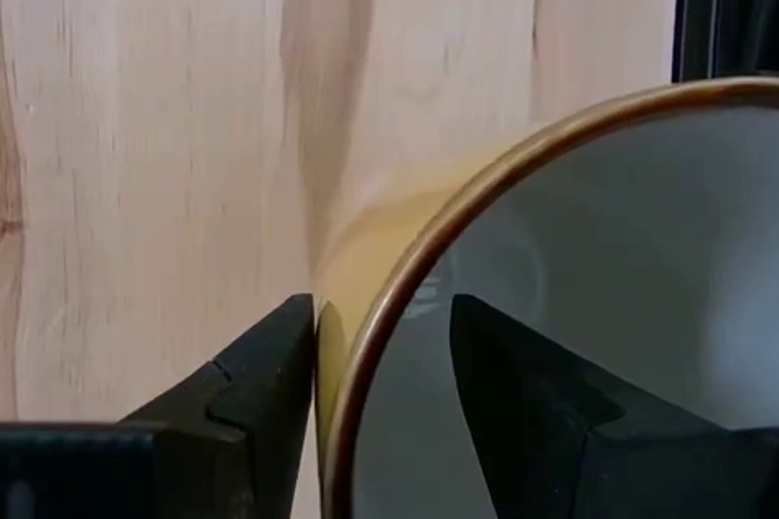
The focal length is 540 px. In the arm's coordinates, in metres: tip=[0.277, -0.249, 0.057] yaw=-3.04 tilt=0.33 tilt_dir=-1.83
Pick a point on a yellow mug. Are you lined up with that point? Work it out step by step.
Yellow mug: at (697, 170)
Going straight down, the gripper lands at: (348, 276)
Offset right in the image ≈ 0.055 m
Offset up in the image ≈ 0.030 m
Image right, in the arm's axes = (cos(yaw), sin(yaw)) = (cos(-3.04), sin(-3.04)) = (-0.995, -0.101)
Image up, in the arm's axes = (-sin(yaw), cos(yaw)) = (0.101, -0.995)
Move = offset right × image right + offset up × image up = 0.055 × (-0.995, -0.101) + 0.030 × (0.101, -0.995) = (-0.052, -0.035) m
New position = tip + move = (0.277, -0.249) + (-0.052, -0.035) = (0.225, -0.284) m
Length of the move = √((-0.052)² + (-0.035)²) = 0.063 m
Lined up (within 0.02 m)? 0.063 ≥ 0.02, so no
